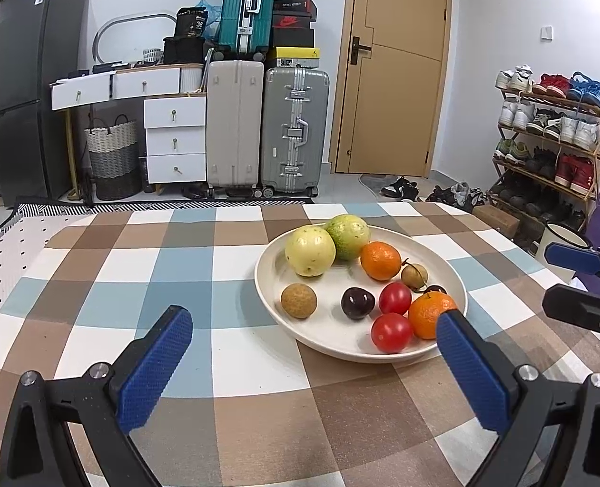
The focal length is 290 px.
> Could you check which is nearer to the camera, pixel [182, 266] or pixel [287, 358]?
pixel [287, 358]
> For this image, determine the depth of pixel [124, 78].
4.1 feet
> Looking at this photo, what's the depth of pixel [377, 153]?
8.3 feet
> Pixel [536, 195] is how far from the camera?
4.8 feet
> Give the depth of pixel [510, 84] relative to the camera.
4.4 feet
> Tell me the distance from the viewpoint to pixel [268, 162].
5.7 feet
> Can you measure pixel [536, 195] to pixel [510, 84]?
2.5 feet
